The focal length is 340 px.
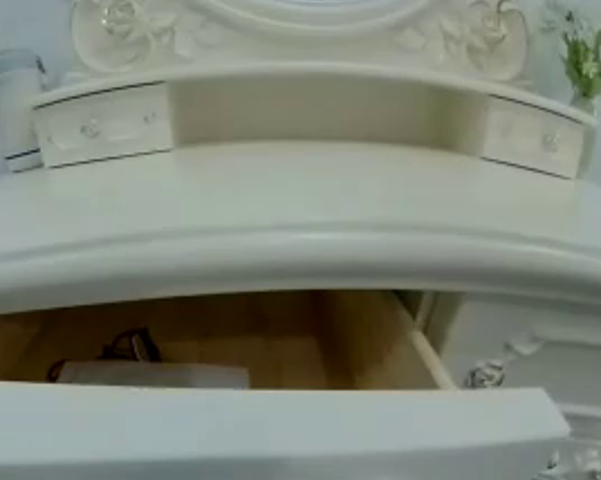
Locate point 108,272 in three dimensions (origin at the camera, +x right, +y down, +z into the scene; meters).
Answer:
(-0.075, 0.010, 0.121)

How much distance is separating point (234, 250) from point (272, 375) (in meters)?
0.148

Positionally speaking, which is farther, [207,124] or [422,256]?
[207,124]

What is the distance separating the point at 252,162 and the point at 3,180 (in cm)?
34.1

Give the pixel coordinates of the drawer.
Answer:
[164, 422]

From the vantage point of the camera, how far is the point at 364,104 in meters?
0.485

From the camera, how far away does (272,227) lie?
141mm

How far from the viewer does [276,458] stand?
90 mm

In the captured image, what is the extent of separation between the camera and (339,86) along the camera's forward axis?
1.464 ft

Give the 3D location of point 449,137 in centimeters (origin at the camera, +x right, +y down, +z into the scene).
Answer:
(21.3, -14.7, 51.2)

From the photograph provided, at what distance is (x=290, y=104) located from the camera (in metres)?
0.465

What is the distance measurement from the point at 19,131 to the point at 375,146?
18.89 inches

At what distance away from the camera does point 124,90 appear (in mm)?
350

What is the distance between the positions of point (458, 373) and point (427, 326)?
0.038 metres

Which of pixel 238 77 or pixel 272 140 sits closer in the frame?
pixel 238 77

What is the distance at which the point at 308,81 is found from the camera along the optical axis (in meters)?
0.421

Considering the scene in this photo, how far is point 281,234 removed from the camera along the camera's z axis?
14.0 cm

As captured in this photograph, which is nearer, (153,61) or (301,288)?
(301,288)
